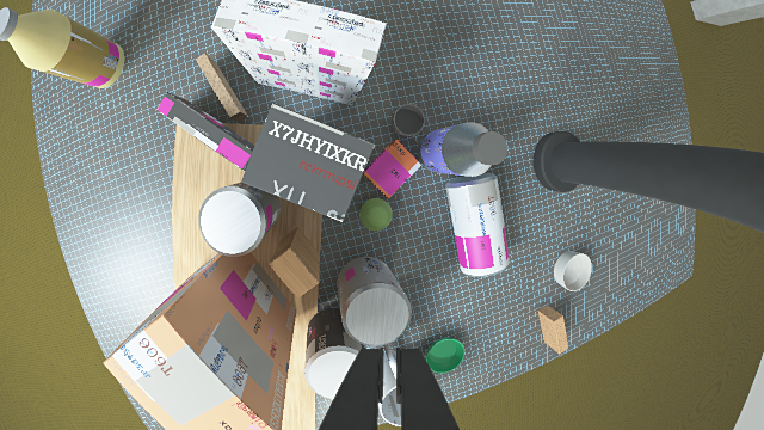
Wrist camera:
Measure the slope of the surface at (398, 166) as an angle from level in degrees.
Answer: 0
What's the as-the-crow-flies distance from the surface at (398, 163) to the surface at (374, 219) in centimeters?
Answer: 7.6
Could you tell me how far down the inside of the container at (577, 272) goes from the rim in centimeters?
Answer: 2.1
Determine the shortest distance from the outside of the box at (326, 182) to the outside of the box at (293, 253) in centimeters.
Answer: 5.0
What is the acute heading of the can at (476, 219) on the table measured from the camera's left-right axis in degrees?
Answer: 77
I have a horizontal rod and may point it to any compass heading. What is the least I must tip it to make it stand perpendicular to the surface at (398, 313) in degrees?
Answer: 90
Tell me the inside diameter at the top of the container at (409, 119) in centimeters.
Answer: 3.6
